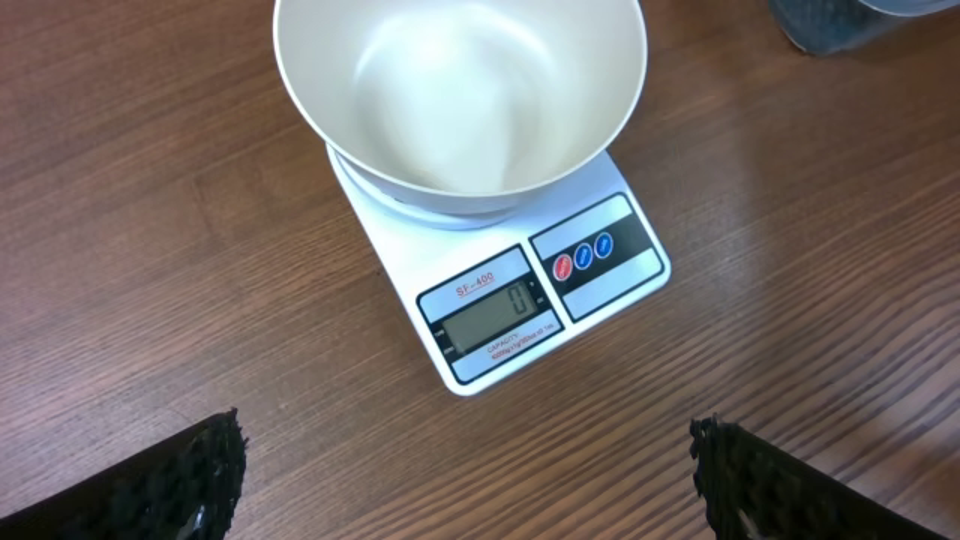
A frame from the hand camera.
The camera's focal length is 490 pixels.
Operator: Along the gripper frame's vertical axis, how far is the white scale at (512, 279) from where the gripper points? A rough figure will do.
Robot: down: 0.05 m
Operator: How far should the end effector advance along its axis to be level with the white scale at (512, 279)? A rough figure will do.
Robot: 0.17 m
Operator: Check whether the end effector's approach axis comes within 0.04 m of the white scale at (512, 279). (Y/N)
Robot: N
